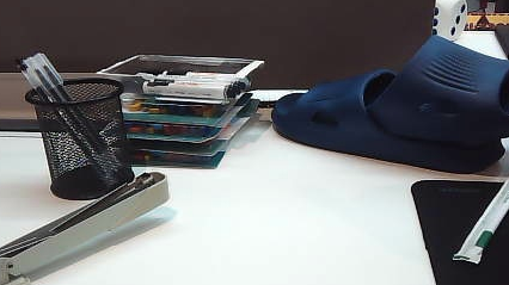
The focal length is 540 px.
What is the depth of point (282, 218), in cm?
48.2
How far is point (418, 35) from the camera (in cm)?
71.2
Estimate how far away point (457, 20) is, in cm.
108.9
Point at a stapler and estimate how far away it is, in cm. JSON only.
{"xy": [12, 261], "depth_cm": 39.5}
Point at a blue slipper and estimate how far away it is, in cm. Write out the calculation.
Location: (429, 105)
Opposite edges: (458, 142), (487, 58)
Size in the image = √((487 - 458)² + (142 - 58)²) = 89 px
Actual size ≈ 9.1 cm
Depth = focal length · actual size / size in the image = 540 · 9.1 / 89 = 55.2 cm
